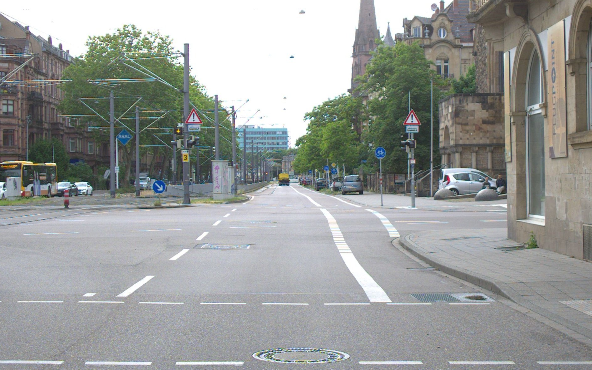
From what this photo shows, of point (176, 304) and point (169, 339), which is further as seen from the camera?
point (176, 304)

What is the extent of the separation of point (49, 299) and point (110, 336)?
3112 mm

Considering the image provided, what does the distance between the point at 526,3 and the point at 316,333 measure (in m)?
11.5

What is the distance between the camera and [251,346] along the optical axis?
9.21m

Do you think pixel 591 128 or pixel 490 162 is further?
pixel 490 162

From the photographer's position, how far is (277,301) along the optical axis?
1270cm

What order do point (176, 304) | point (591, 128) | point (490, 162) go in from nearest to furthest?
point (176, 304) → point (591, 128) → point (490, 162)

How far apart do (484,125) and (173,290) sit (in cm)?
6008

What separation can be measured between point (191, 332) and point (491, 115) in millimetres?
63725

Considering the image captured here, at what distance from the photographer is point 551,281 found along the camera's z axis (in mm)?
13868

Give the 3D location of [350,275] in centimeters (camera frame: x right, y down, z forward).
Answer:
(84, 139, 1654)

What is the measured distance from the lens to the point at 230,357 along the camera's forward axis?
864 centimetres

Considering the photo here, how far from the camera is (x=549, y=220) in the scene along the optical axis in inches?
785

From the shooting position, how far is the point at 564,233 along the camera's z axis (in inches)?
712

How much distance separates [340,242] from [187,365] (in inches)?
639

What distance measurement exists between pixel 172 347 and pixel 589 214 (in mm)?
9298

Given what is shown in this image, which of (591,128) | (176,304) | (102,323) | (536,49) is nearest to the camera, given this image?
(102,323)

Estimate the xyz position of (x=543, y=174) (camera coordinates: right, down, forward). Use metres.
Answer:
(4.86, -0.21, 21.04)

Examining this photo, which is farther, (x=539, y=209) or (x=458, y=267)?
(x=539, y=209)

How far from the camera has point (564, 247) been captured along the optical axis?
18068mm

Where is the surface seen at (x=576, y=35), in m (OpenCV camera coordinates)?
(4.49, -2.38, 17.10)

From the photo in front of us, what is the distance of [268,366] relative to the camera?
8.16 meters

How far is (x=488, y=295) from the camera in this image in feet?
43.5
